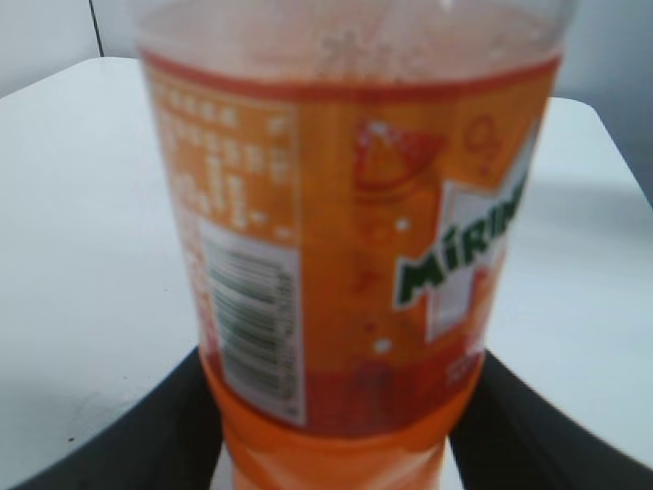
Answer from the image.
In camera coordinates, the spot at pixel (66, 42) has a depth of 0.628 meters.
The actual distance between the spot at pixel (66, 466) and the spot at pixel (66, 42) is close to 0.679 meters.
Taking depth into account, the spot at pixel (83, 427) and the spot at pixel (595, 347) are 0.228 meters apart.
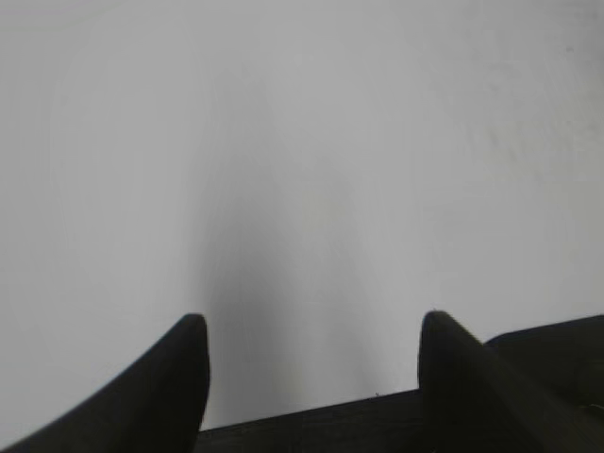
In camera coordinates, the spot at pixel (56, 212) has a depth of 0.388 meters.
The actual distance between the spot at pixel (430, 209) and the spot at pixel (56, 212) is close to 0.303 meters.
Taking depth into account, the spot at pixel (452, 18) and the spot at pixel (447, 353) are 0.388 meters apart.
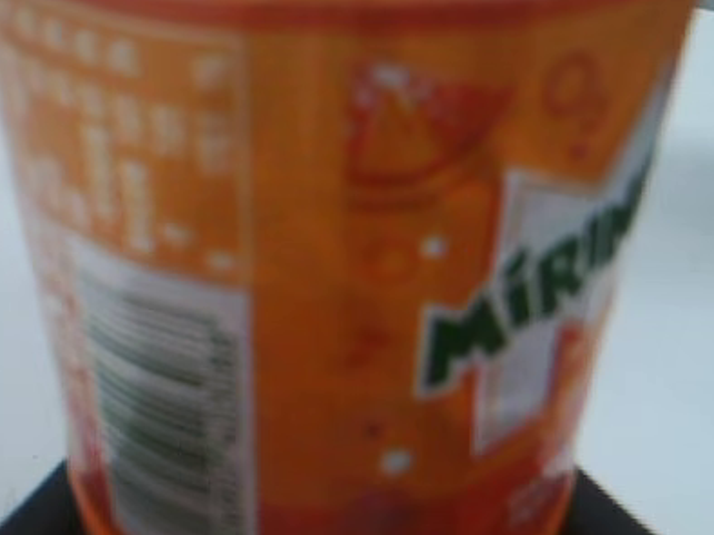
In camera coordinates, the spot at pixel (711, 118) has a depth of 0.417 meters.
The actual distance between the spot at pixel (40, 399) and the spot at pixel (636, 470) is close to 0.165 meters.
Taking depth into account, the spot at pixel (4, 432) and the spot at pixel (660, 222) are 0.241 meters apart.
